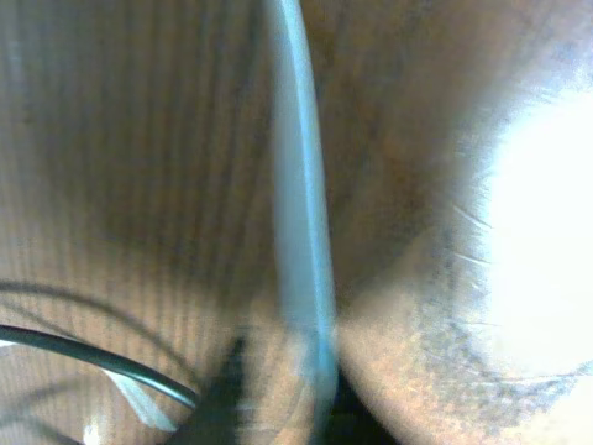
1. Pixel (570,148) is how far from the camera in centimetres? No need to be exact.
7 cm
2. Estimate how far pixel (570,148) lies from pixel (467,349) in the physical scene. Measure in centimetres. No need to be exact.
5 cm
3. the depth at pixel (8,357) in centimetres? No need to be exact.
15 cm
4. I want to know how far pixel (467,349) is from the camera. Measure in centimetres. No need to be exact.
10 cm
